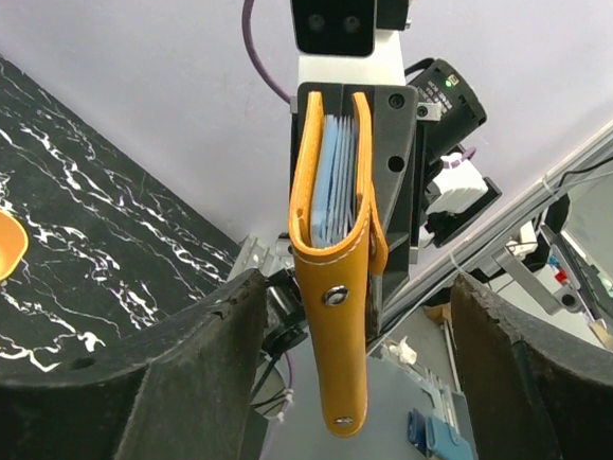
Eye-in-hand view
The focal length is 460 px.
distance gripper fingertips→the wallet?
[a] 0.023 metres [b] 0.014 metres [c] 0.009 metres [d] 0.036 metres
-> d
